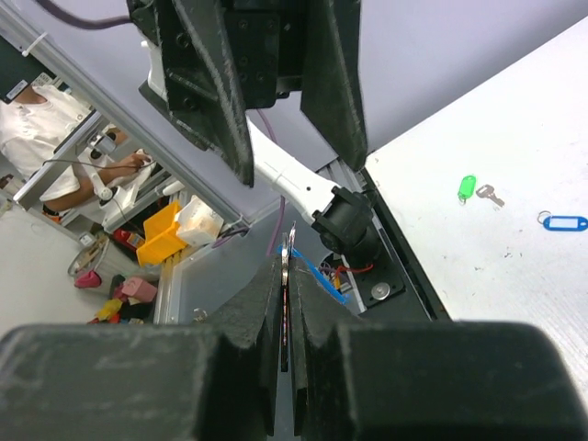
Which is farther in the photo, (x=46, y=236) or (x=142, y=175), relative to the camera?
(x=46, y=236)

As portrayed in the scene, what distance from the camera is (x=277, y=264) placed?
13.2cm

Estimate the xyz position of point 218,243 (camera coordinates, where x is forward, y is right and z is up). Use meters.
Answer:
(0.898, -0.183, -0.061)

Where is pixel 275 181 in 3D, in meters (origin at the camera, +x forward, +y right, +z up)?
(0.531, -0.025, 0.055)

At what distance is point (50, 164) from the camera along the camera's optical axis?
2.533 feet

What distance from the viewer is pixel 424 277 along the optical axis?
1.790 ft

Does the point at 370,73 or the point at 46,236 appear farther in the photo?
the point at 46,236

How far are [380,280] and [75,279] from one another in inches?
99.61

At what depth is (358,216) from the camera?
1.724 ft

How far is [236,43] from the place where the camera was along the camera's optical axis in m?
0.183

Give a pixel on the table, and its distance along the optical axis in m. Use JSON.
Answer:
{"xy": [514, 119], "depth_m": 0.617}

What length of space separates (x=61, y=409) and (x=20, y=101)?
147.2 centimetres

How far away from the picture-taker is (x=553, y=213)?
48.7 centimetres

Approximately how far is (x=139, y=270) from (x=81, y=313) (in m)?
0.467

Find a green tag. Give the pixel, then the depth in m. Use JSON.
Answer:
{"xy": [467, 187], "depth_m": 0.591}

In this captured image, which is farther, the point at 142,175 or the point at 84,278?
the point at 84,278

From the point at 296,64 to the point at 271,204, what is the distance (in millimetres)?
670

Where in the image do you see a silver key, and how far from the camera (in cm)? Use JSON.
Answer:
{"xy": [489, 195], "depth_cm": 56.0}

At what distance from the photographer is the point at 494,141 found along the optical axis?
0.614 meters

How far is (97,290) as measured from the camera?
101.67 inches
